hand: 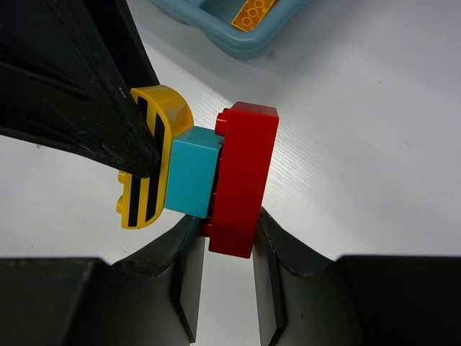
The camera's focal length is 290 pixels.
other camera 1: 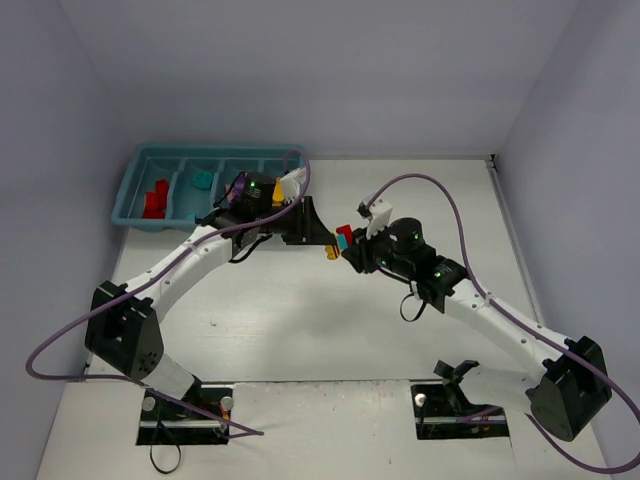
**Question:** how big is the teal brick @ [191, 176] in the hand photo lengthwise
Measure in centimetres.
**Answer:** 4.0 cm

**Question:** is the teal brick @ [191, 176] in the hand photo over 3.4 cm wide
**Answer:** no

